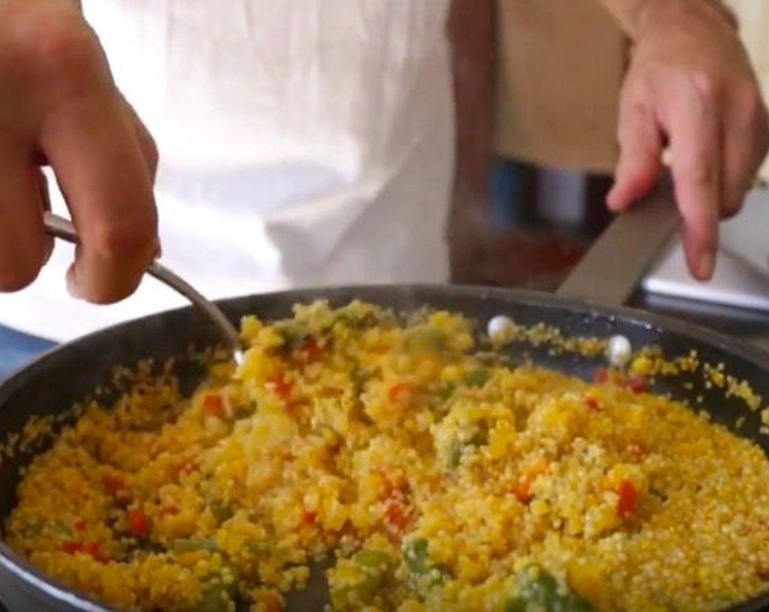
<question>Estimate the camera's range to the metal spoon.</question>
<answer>Approximately 0.792 meters.</answer>
